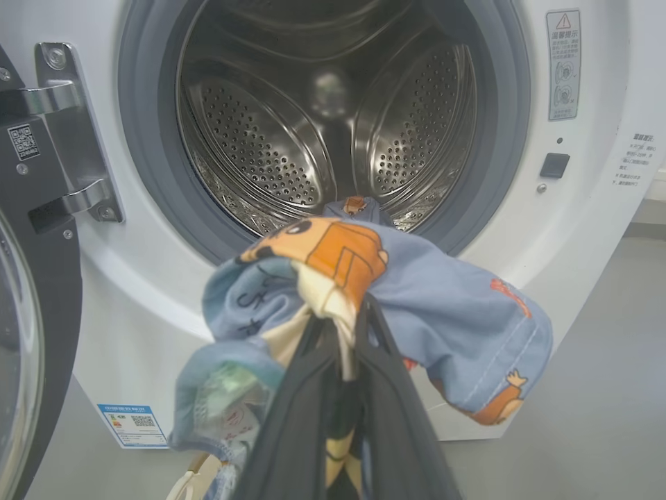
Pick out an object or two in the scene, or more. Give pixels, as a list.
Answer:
- drum (259, 138)

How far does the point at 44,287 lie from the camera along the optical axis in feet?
0.813

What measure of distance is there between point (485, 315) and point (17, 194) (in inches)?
11.14

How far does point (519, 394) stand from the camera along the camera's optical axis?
114 mm

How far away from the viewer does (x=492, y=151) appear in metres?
0.296

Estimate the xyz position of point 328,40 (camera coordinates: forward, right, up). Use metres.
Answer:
(0.527, -0.008, 0.332)

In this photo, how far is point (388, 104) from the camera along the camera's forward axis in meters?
0.605

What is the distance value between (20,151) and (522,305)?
30.0cm

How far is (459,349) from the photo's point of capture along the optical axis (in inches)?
4.52

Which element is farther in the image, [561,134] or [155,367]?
[155,367]

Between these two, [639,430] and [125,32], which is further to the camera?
[639,430]

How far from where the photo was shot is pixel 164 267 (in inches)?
13.77

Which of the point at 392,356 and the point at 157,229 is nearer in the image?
the point at 392,356

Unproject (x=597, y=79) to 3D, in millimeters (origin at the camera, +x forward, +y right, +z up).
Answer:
(256, 217, 140)

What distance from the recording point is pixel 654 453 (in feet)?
1.723

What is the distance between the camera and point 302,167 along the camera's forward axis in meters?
0.669

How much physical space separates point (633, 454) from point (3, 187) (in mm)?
862

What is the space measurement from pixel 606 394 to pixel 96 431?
2.968 feet
